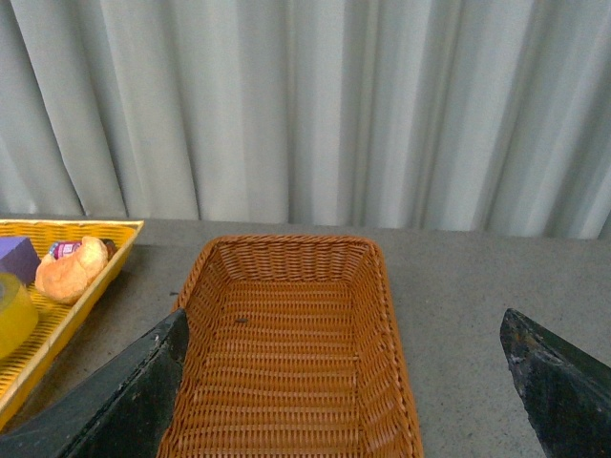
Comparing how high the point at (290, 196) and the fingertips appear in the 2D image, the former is higher.
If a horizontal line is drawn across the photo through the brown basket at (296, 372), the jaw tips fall above it.
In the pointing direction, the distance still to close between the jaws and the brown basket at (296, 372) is 0.205 m.
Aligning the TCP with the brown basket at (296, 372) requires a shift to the left.
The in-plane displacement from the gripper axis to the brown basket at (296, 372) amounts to 0.019 m to the left and 0.266 m down.
